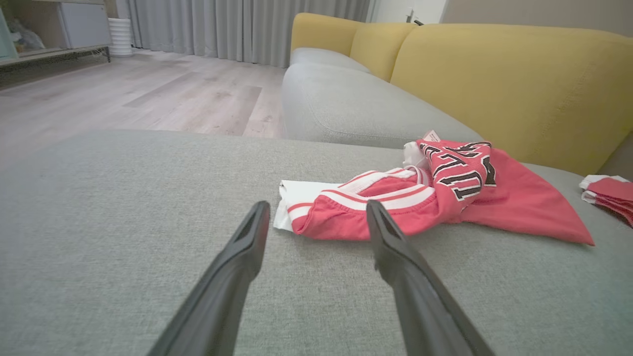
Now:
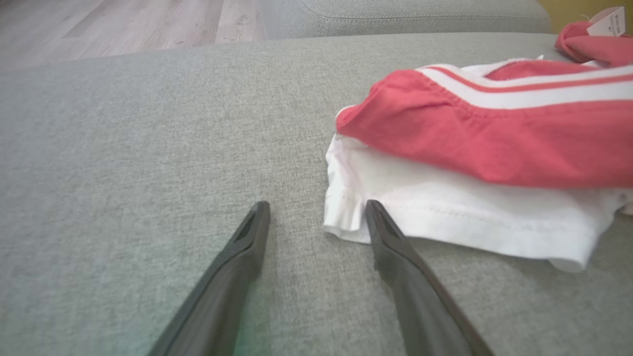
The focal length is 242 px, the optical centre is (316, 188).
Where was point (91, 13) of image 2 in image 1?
[149, 93]
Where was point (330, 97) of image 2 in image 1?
[325, 171]
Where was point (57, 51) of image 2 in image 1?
[115, 114]
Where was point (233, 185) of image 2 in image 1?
[277, 198]
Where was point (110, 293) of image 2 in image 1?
[225, 225]
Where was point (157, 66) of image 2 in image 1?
[234, 144]
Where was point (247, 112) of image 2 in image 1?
[284, 172]
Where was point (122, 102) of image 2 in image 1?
[220, 158]
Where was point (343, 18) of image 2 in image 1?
[341, 132]
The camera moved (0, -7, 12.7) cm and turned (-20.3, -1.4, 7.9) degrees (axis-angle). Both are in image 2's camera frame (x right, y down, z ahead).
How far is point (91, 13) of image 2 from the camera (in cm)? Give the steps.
Same point in image 1: (149, 93)
Lens distortion: too large to triangulate
Estimated depth ~ 121.5 cm
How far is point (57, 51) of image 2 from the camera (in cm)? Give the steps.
Same point in image 1: (115, 114)
Lens distortion: too large to triangulate
Estimated depth ~ 96.1 cm
